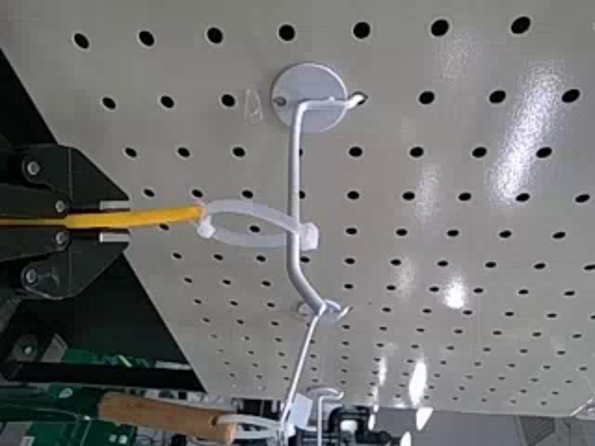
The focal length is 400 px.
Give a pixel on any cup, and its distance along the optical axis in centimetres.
I can't find the cup in this picture.
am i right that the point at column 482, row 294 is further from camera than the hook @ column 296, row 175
yes
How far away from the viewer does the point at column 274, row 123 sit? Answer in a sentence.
The camera is 18.8 cm from the point at column 274, row 123.
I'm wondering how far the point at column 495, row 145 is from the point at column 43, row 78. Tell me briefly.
Best guess: 21.1 cm.
